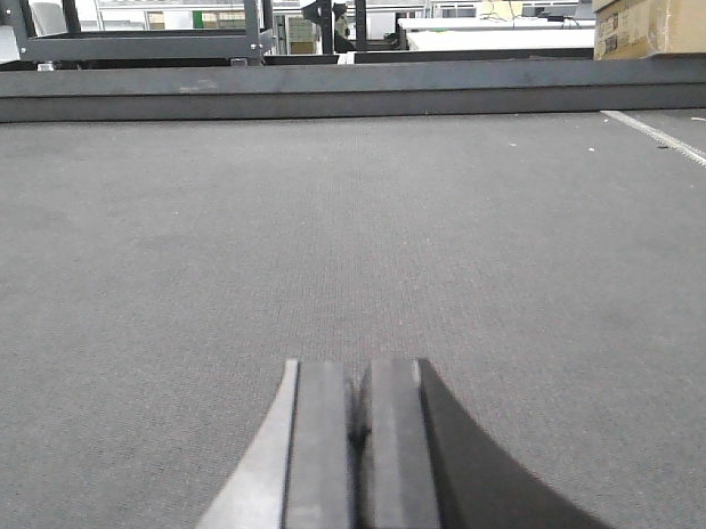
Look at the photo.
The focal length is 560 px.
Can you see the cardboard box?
yes
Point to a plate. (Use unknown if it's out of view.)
unknown
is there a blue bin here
no
